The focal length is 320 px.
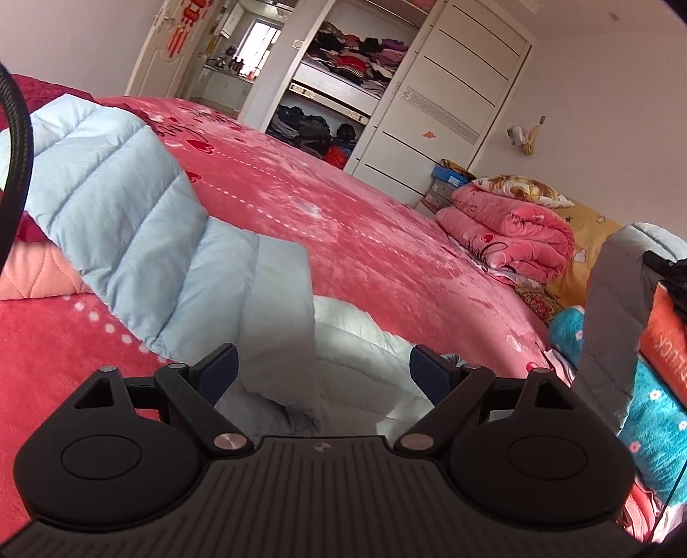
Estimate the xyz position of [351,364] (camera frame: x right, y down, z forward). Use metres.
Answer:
(0.020, 0.079, 0.268)

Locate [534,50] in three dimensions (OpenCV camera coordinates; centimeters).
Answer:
(172.8, -186.0, 175.7)

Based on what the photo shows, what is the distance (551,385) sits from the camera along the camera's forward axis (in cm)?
7.6

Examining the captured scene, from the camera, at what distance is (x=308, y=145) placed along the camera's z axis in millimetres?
2302

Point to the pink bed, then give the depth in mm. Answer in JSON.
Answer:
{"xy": [365, 241], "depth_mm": 638}

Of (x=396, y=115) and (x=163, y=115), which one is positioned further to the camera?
(x=396, y=115)

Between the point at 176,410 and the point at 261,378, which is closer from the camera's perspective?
the point at 176,410

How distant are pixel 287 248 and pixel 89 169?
16.5 cm

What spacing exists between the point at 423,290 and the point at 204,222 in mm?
444

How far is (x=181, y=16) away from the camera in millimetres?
1652

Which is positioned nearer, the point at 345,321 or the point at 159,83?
the point at 345,321

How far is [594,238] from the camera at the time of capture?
102.0cm

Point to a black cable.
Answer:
[21, 142]

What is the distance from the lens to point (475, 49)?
184.4 cm

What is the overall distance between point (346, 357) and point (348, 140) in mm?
2357

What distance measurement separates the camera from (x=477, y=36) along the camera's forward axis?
178.4cm

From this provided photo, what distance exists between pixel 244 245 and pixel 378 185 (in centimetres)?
228.5

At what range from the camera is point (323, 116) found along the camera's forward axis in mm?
2352

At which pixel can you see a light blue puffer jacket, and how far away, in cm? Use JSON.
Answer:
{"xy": [129, 193], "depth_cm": 15.9}

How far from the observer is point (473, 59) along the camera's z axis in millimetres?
1890
